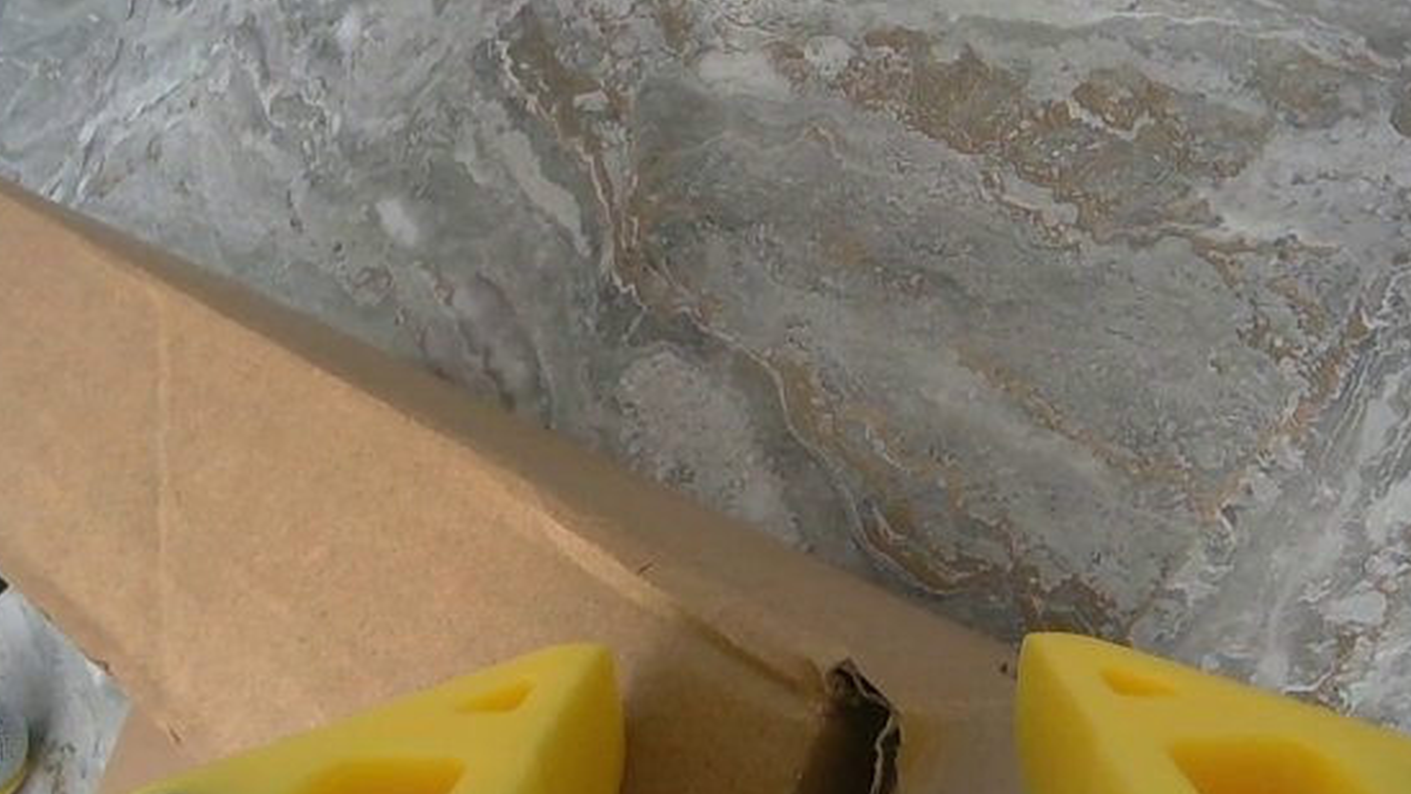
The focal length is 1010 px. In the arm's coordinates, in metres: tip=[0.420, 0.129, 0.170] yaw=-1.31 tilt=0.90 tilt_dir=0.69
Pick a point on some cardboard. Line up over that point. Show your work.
Cardboard: pixel (286, 530)
Spot straight below the gripper: (819, 686)
Error right in the picture ≈ -0.071 m
Error up in the picture ≈ 0.019 m
Picture right, in the arm's axes = (cos(yaw), sin(yaw)) = (cos(-1.31), sin(-1.31)) = (0.258, -0.966)
Picture up, in the arm's axes = (-sin(yaw), cos(yaw)) = (0.966, 0.258)
Move = error right × picture right + error up × picture up = -0.071 × (0.258, -0.966) + 0.019 × (0.966, 0.258) = (0.000, 0.073) m
Target = tip + move = (0.420, 0.129) + (0.000, 0.073) = (0.420, 0.202) m
Length of the move = √(0.000² + 0.073²) = 0.073 m
Lined up before the move (within 0.02 m)? 0.073 ≥ 0.02, so no
